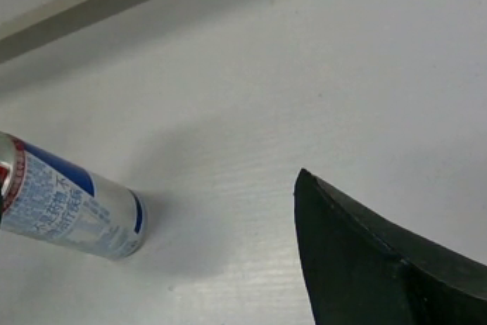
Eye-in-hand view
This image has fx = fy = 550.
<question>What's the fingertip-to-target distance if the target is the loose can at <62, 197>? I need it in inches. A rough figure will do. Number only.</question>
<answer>7</answer>
